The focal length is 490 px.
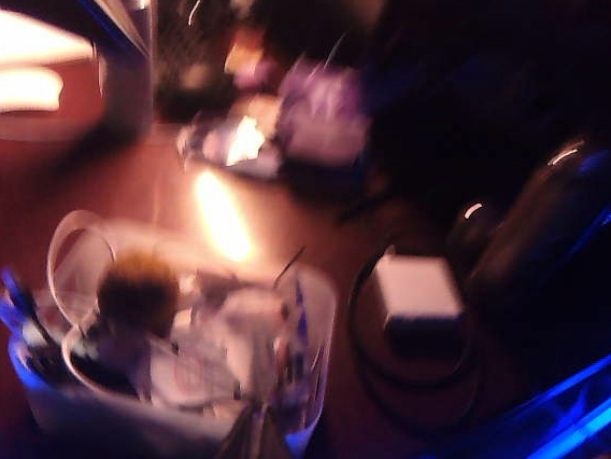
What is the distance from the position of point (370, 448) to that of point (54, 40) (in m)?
0.772

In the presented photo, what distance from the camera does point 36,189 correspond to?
0.563m

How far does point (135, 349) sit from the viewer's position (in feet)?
1.204

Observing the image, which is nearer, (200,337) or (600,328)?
(200,337)

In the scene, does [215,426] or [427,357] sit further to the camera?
[427,357]

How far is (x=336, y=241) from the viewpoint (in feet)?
1.973

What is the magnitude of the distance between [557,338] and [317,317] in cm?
30.5

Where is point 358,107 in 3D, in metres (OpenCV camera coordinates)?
(0.076, -0.174, 0.695)

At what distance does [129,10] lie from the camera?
55.3cm

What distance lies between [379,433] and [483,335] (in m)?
0.176

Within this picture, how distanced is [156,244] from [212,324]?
102mm

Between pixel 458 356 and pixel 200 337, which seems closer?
pixel 200 337

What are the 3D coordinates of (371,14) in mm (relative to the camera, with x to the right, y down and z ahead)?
(102, -333, 759)

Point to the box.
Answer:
[170, 367]

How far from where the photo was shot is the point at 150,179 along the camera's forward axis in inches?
24.18

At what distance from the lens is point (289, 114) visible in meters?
0.659

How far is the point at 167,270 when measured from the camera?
0.382 m

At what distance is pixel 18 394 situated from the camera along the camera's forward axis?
400mm
